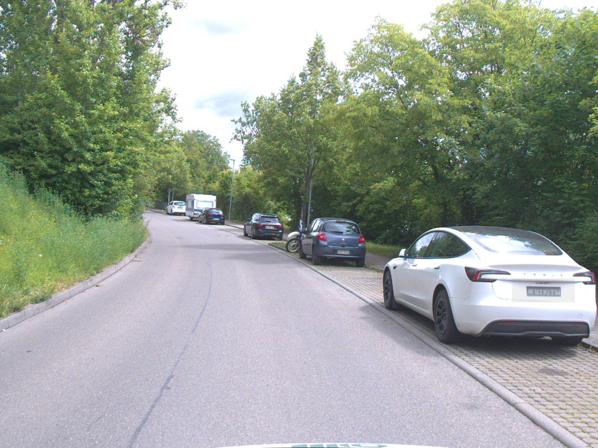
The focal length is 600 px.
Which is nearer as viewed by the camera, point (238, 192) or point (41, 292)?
point (41, 292)

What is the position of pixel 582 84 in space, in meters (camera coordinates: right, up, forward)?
(6.76, 3.18, 14.28)

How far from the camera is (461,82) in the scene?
1956 centimetres

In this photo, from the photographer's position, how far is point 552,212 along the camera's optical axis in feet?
44.5

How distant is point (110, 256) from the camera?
15.8 meters

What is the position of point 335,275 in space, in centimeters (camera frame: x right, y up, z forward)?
(96, -131, 1605)

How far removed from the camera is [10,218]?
1378 centimetres

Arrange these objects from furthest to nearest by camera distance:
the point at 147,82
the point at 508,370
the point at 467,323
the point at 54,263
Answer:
the point at 147,82, the point at 54,263, the point at 467,323, the point at 508,370

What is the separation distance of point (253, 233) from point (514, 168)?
876 inches

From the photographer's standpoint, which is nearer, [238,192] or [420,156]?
[420,156]

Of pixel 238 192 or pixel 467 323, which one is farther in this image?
pixel 238 192

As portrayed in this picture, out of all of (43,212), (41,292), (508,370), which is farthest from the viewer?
(43,212)

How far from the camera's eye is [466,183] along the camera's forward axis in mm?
19583

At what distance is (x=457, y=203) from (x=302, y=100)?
28.5ft

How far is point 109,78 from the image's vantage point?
20959 mm

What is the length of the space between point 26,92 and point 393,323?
18.7 m

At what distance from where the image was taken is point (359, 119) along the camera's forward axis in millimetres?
20397

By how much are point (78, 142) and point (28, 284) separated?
11.4 m

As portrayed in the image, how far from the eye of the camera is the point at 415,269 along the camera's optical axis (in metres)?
9.14

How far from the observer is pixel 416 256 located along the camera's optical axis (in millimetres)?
9590

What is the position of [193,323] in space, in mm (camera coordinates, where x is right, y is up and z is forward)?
(-1561, -1398, 8967)

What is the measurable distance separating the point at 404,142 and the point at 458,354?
13970 millimetres

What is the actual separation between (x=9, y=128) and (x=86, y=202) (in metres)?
3.58
